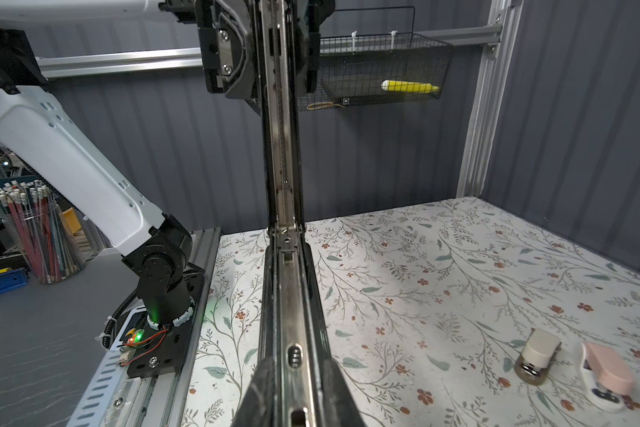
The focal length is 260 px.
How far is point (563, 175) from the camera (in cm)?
55.3
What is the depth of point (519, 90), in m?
0.62
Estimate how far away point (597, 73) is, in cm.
47.7
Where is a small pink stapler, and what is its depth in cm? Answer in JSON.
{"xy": [607, 378], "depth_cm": 26.0}
